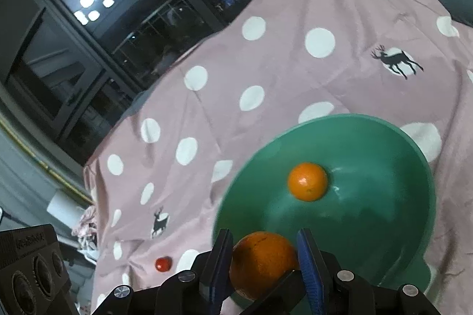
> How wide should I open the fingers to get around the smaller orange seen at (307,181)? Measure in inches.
It measures about 1.9 in.
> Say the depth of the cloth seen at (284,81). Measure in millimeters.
Estimated at 447 mm.
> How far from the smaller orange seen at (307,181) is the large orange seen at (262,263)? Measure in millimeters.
151 mm or so.
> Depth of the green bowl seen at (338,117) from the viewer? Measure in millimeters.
About 218 mm.
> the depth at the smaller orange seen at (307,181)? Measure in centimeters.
The camera is 24.6 cm from the smaller orange seen at (307,181).
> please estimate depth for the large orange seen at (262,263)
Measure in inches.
Its depth is about 4.3 in.
